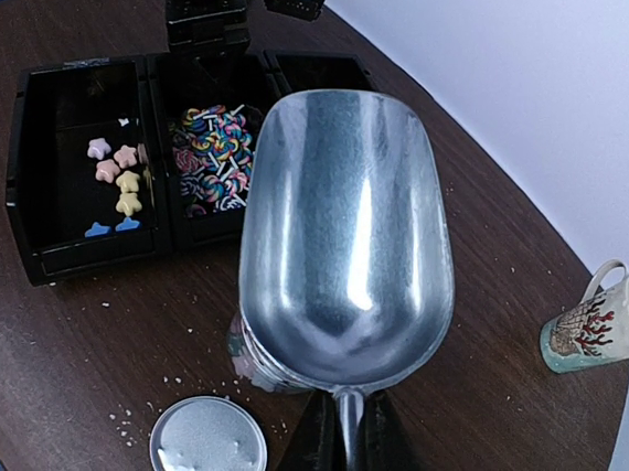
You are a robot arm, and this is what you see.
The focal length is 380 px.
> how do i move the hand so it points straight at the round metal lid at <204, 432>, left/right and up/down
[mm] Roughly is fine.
Left by 106 mm; down by 160 mm.
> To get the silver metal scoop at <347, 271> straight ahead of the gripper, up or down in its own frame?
Up.
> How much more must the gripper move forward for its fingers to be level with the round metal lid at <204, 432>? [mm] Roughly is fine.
Roughly 78 mm.
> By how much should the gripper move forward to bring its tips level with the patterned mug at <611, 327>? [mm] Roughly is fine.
Roughly 176 mm.
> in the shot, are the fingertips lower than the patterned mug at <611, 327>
Yes.
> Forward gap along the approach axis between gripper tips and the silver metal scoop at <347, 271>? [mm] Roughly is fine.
Roughly 28 mm.
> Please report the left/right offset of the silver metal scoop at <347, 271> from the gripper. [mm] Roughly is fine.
Left by 1 mm.
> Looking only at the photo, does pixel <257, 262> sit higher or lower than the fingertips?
Higher.
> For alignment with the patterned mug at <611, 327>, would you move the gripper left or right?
Right.
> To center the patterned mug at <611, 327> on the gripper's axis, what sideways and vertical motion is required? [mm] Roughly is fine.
Right by 286 mm; down by 162 mm.
